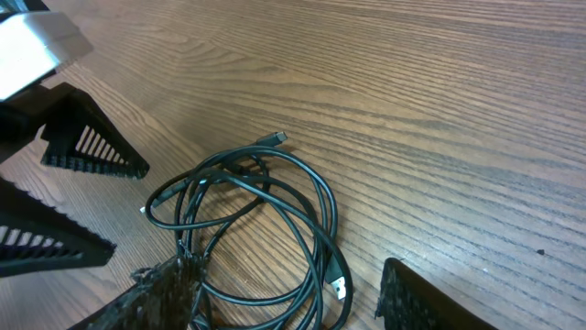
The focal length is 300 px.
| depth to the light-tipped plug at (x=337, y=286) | 0.209 m. |
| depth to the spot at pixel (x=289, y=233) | 0.243 m. |
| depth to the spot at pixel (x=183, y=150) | 0.338 m. |
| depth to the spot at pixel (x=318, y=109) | 0.279 m. |
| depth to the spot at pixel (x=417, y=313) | 0.070 m. |
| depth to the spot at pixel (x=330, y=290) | 0.213 m. |
